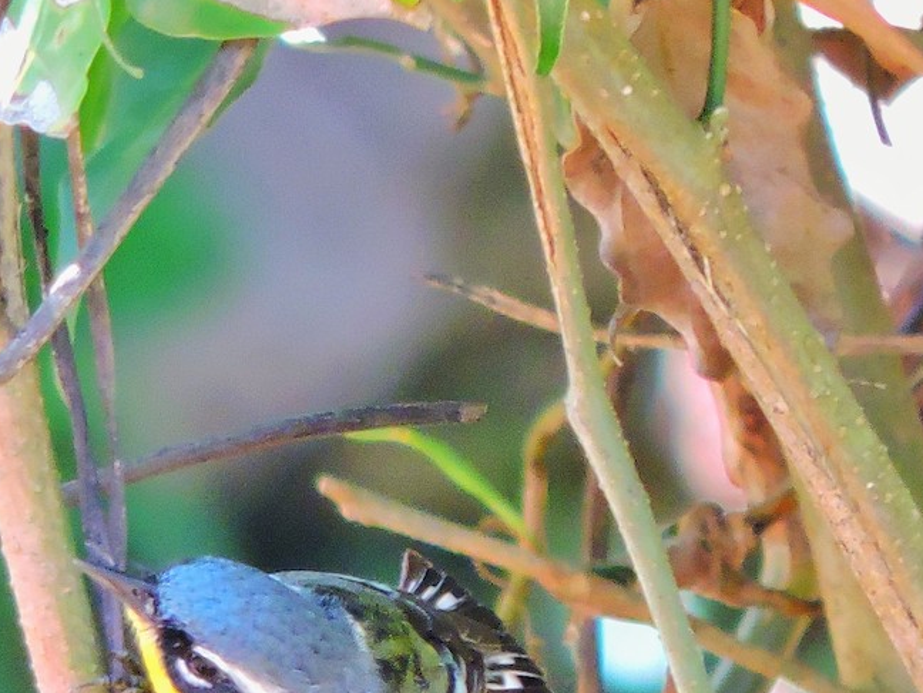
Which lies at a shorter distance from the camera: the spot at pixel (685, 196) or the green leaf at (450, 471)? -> The spot at pixel (685, 196)
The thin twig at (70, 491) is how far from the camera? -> 35.5 centimeters
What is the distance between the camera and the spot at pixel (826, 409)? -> 31.4 centimeters
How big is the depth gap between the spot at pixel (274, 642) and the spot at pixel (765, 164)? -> 7.3 centimeters
